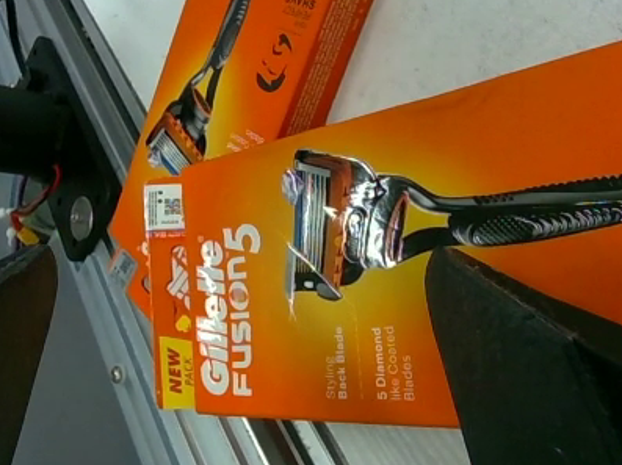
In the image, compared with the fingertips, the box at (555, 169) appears higher.
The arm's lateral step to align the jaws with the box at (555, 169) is 0.089 m to the right.
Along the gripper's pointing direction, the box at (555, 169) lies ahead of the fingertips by 0.027 m.
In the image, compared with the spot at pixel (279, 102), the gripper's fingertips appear lower.
